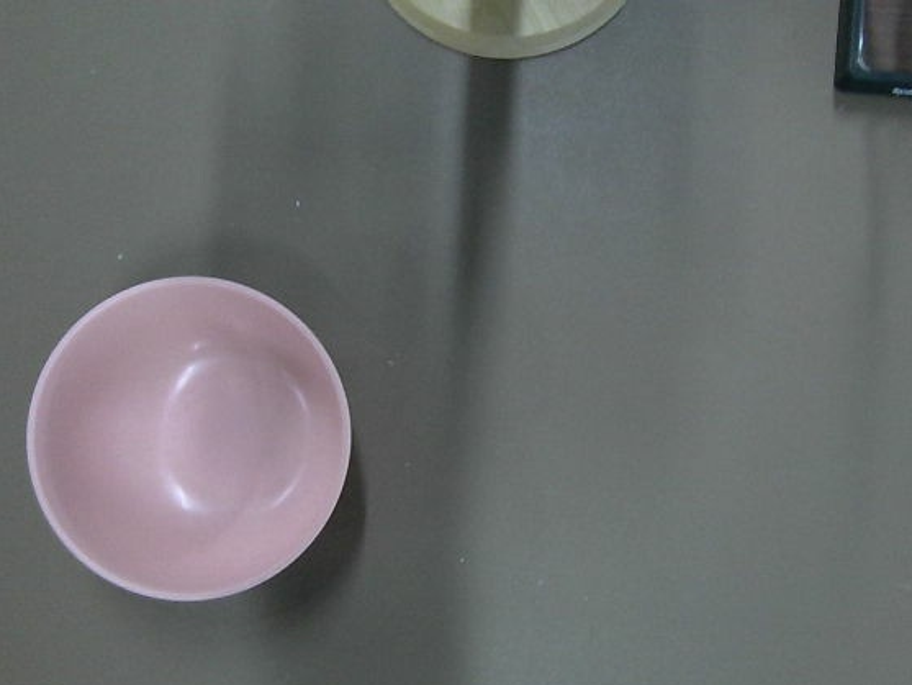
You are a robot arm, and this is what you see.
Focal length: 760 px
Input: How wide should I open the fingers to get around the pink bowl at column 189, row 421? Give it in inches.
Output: 5.3 in
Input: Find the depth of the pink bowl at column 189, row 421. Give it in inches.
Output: 14.5 in.
